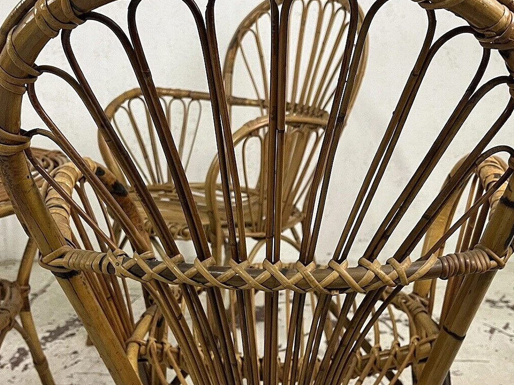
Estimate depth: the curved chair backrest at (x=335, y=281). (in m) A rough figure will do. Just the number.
0.81
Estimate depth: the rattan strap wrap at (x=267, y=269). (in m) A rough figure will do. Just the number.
0.81
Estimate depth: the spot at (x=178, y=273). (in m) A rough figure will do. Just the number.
0.81
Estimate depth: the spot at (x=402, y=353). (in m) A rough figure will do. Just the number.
1.08
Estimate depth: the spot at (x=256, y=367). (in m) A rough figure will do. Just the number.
0.92
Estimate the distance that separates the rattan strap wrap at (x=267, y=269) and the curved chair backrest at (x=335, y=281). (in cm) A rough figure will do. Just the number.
7
